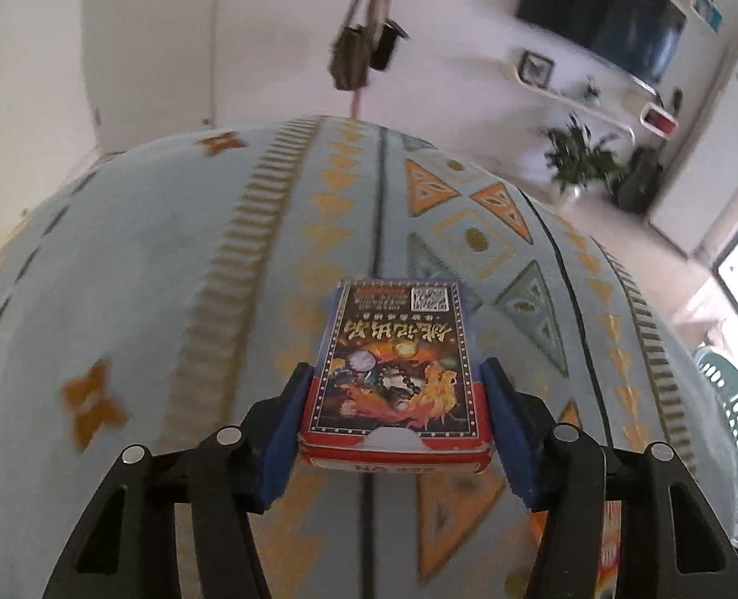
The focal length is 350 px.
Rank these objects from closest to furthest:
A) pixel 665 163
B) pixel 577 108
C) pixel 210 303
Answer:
1. pixel 210 303
2. pixel 577 108
3. pixel 665 163

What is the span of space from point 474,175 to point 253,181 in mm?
181

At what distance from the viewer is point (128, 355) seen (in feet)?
0.42

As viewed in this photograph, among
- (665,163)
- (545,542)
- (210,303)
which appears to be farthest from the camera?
(665,163)

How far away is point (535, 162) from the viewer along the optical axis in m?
1.71

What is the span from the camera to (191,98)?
1298 millimetres

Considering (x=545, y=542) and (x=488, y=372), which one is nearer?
(x=545, y=542)

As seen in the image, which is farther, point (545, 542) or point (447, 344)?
point (447, 344)

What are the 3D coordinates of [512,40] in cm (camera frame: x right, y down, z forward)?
(63.7, -119.8, 115.3)

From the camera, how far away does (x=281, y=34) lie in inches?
44.13

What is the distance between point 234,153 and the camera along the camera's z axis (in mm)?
222

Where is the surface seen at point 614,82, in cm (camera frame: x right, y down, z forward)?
(133.8, -120.2, 125.8)

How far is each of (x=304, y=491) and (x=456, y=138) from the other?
180.2 cm

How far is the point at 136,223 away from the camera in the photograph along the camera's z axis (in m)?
0.17

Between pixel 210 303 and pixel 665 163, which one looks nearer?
pixel 210 303

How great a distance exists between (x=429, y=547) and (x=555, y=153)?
1.85 meters

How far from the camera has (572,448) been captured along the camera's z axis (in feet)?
0.21

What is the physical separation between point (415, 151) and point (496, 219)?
0.334 ft

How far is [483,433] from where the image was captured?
3.60 inches

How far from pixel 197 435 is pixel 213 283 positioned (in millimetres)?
75

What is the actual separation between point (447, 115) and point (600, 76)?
929mm

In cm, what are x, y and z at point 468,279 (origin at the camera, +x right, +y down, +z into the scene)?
(5.7, -1.2, 19.4)

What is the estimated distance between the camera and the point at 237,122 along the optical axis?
144.8 cm
